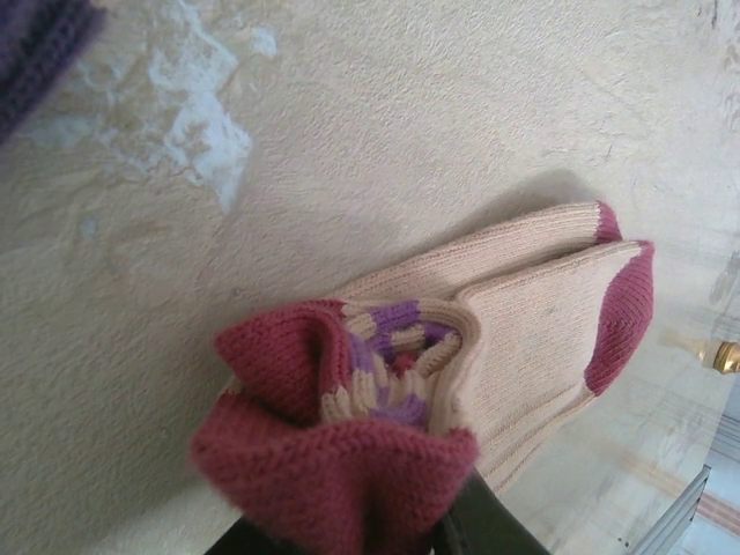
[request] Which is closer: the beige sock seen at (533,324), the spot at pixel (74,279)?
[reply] The closer one is the spot at pixel (74,279).
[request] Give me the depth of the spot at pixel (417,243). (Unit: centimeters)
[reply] It's roughly 11.0 cm from the lens.
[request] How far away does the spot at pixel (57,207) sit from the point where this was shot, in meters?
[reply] Approximately 0.062 m.
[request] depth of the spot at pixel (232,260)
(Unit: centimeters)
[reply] The depth is 8.1 cm.
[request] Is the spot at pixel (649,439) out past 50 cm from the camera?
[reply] no
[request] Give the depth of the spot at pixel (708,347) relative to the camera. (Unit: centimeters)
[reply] Close to 35.2 cm.
